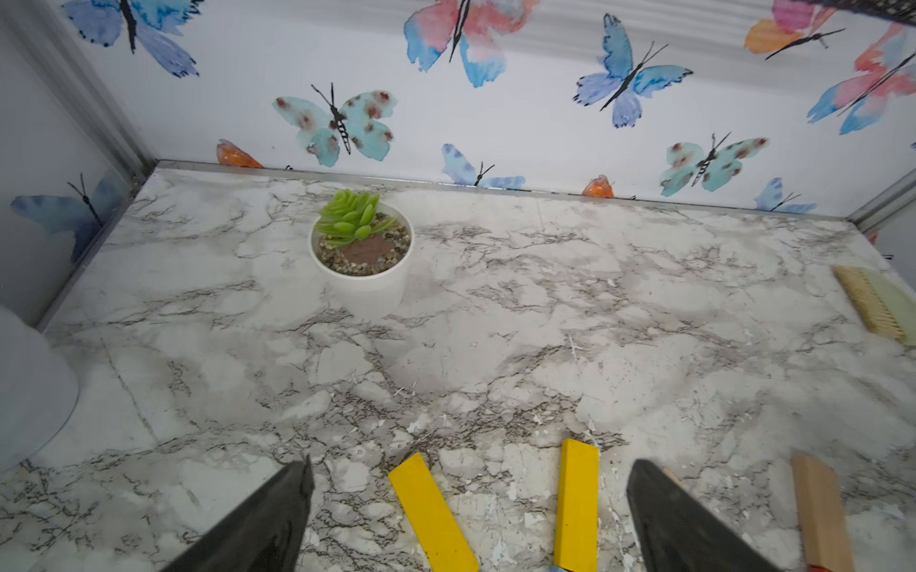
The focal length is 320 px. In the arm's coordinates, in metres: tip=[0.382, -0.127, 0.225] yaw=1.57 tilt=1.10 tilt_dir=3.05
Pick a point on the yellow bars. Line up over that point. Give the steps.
Yellow bars: at (431, 515)
Spot straight below the gripper: (421, 511)
Error right in the image ≈ 0.008 m
Error up in the image ≈ -0.002 m
Image right, in the arm's axes = (cos(yaw), sin(yaw)) = (cos(1.57), sin(1.57)) = (0.001, 1.000)
Image up, in the arm's axes = (-sin(yaw), cos(yaw)) = (-1.000, 0.001)
Move = error right × image right + error up × image up = 0.008 × (0.001, 1.000) + (-0.002) × (-1.000, 0.001) = (0.002, 0.008) m
New position = tip + move = (0.382, -0.127) + (0.002, 0.008) = (0.384, -0.119) m
Distance to move = √(0.002² + 0.008²) = 0.008 m
Lined up before the move (within 0.02 m)? 0.008 < 0.02, so yes
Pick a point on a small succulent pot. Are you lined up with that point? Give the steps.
Small succulent pot: at (365, 252)
Spot straight below the gripper: (421, 511)
Error right in the image ≈ -0.066 m
Error up in the image ≈ 0.175 m
Image right, in the arm's axes = (cos(yaw), sin(yaw)) = (cos(1.57), sin(1.57)) = (0.001, 1.000)
Image up, in the arm's axes = (-sin(yaw), cos(yaw)) = (-1.000, 0.001)
Move = error right × image right + error up × image up = -0.066 × (0.001, 1.000) + 0.175 × (-1.000, 0.001) = (-0.175, -0.066) m
New position = tip + move = (0.382, -0.127) + (-0.175, -0.066) = (0.207, -0.193) m
Distance to move = √((-0.175)² + (-0.066)²) = 0.187 m
Lined up (within 0.02 m)? 0.187 ≥ 0.02, so no
